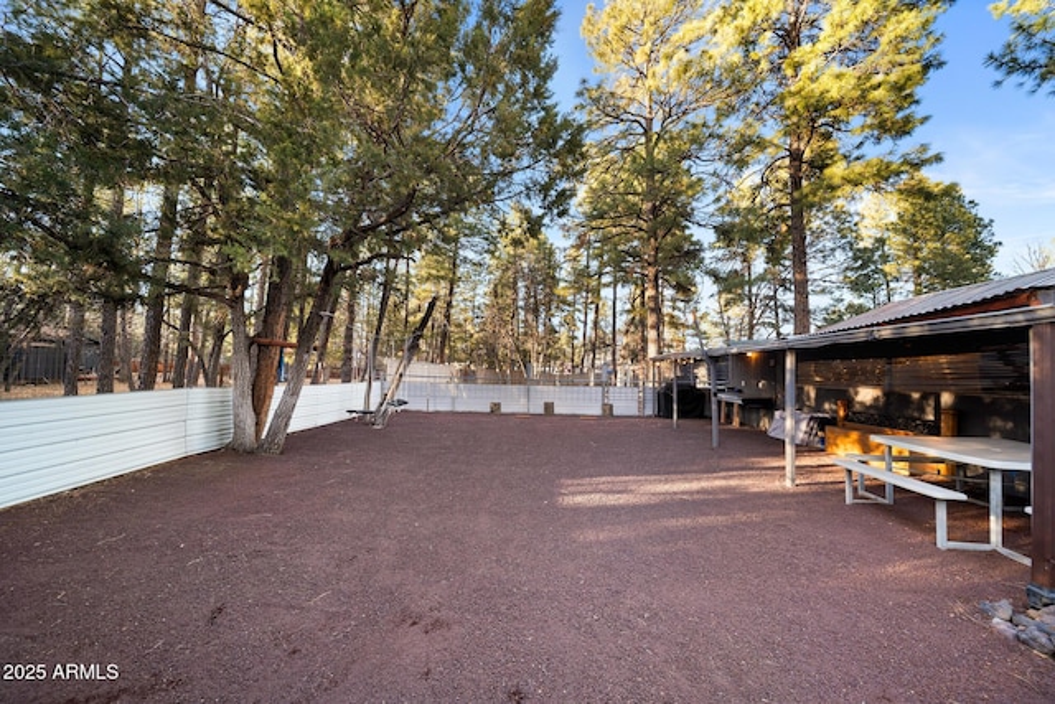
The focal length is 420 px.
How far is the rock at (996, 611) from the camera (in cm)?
254.5
